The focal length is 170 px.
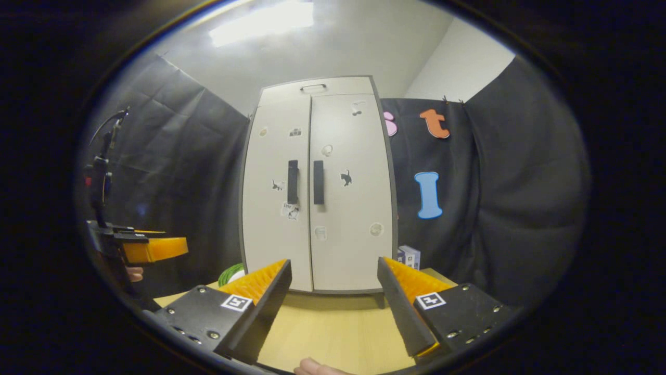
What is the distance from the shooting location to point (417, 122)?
97.0 cm

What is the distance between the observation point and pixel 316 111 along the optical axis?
0.573 m

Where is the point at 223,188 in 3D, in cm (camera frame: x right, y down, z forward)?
(-91.4, -3.0, 116.1)

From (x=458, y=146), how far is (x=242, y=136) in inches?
70.69

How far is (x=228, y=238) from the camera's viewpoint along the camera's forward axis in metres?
1.085

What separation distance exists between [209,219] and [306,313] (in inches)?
40.98

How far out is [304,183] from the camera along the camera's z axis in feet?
1.698

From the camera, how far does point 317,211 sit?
1.689 ft

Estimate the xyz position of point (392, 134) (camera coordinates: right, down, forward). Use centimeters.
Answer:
(38.6, -43.5, 101.0)

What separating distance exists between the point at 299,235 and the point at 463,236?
1075 millimetres

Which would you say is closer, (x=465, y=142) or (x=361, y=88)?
(x=361, y=88)

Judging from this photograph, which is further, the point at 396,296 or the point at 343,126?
the point at 343,126

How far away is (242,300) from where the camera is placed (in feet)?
0.204

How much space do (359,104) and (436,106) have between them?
85.2 centimetres

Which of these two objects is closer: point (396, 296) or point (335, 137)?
point (396, 296)

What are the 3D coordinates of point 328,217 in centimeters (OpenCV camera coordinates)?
(-1.9, 9.1, 50.9)

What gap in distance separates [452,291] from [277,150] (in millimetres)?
606

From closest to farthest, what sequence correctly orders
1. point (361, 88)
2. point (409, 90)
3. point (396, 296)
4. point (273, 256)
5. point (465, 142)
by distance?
1. point (396, 296)
2. point (273, 256)
3. point (361, 88)
4. point (465, 142)
5. point (409, 90)

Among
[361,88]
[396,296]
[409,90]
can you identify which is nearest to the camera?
[396,296]

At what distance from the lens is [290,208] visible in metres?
0.512

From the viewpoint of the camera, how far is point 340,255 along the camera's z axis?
19.14 inches

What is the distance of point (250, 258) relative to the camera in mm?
500

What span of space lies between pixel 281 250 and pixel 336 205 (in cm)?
24.5
